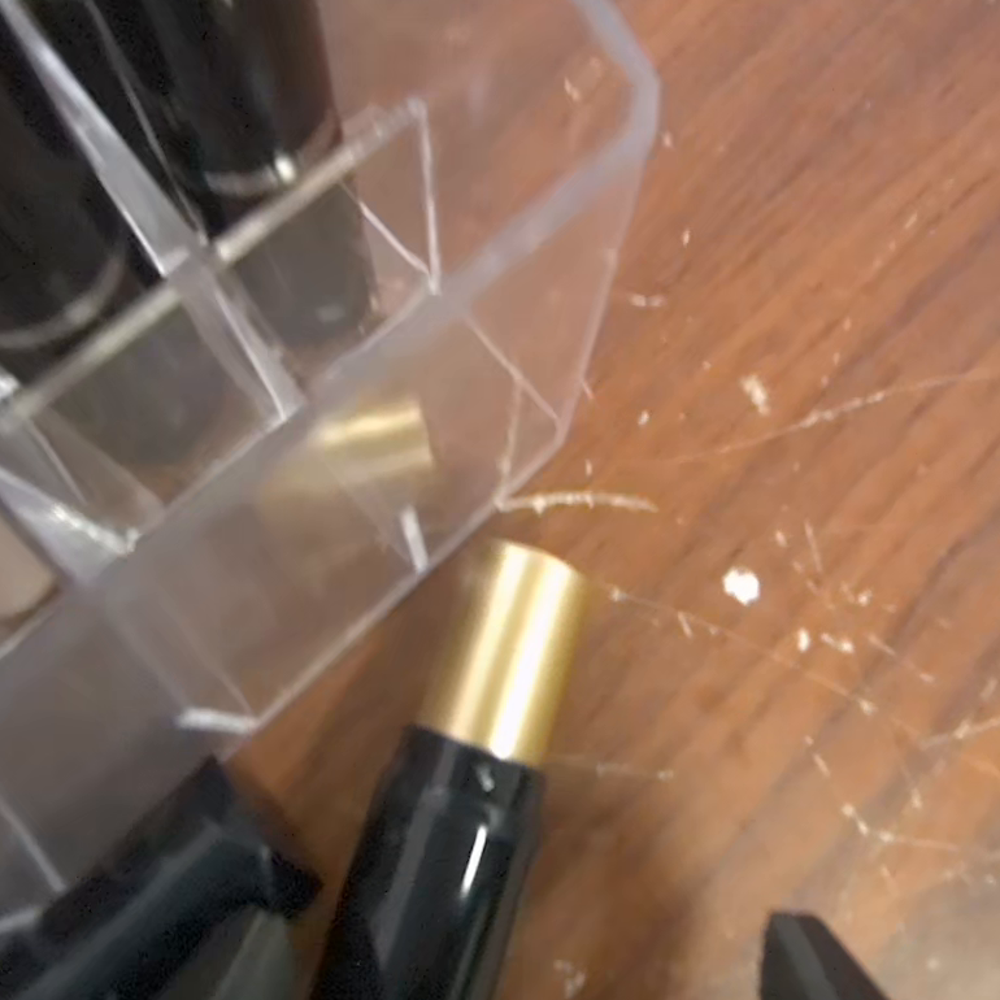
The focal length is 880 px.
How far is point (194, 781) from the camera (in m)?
0.102
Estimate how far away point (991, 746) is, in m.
0.122
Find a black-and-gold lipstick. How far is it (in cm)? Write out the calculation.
Pixel: (429, 900)
Opposite edges: (365, 829), (525, 875)
Apparent size = √((525 - 365)² + (875 - 829)²) = 166 px
Actual size ≈ 1.9 cm
Depth = focal length · actual size / apparent size = 880 · 1.9 / 166 = 10.1 cm
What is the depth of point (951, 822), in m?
0.119
